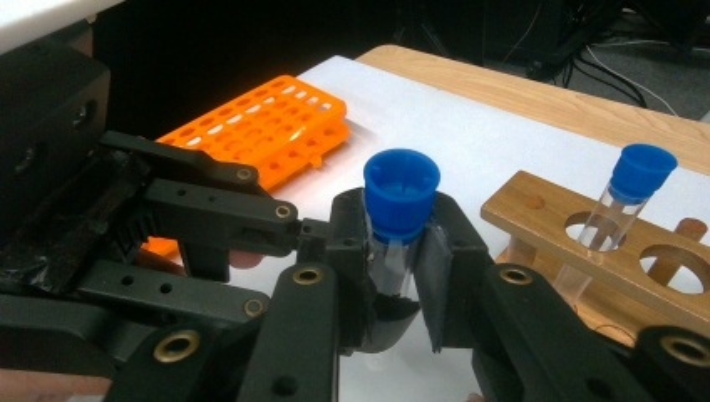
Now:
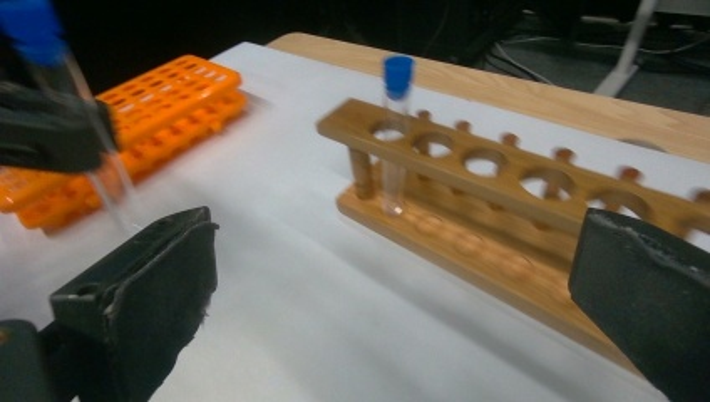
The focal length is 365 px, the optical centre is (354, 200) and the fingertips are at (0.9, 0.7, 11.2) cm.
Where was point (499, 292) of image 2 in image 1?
out of view
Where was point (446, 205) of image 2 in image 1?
[627, 310]
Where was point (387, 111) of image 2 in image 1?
[601, 207]
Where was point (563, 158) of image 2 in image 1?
out of view
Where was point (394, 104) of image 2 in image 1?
[628, 207]
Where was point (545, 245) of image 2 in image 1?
out of view
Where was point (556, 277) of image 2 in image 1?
out of view
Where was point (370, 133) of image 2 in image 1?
[565, 232]
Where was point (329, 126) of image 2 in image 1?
[497, 211]
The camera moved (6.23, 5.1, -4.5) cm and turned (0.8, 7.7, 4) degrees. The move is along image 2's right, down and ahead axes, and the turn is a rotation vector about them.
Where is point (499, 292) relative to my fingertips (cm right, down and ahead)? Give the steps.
Same point in image 1: out of view, so can't triangulate
Depth by eye: about 21.5 cm
Right of the camera = (x - centre x) * depth / focal length = (499 - 354) * 21.5 / 365 = 8.5 cm
Down from the camera = (y - centre y) * depth / focal length = (292 - 200) * 21.5 / 365 = 5.4 cm
From the fingertips = (right, down, depth) - fingertips = (8.5, 5.4, 21.5) - (0.9, 0.7, 11.2) = (7.6, 4.7, 10.3) cm
If I closed now, would that point be between the fingertips? no
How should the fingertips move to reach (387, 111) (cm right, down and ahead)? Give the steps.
Same point in image 1: (601, 207)
Lens distortion: small
Without the rotation = (601, 207) rotated by (-0.8, -7.7, -4) degrees = (535, 197)
Disparity in x = 535 - 387 = 148 px
Pixels from centre = 535 - 354 = 181 px
Depth = (focal length * move right - pixels from centre * move ahead) / disparity = (365 * 6.23 - 181 * (-4.5)) / 148 = (2273.95 - (-814.5)) / 148 = 3088.45 / 148 = 20.9 cm
Right of the camera = (x - centre x) * depth / focal length = (387 - 354) * 20.9 / 365 = 1.9 cm
Down from the camera = (y - centre y) * depth / focal length = (111 - 200) * 20.9 / 365 = -5.1 cm
From the fingertips = (right, down, depth) - fingertips = (1.9, -5.1, 20.9) - (0.9, 0.7, 11.2) = (1.0, -5.8, 9.7) cm
If I closed now, would that point be between the fingertips? no
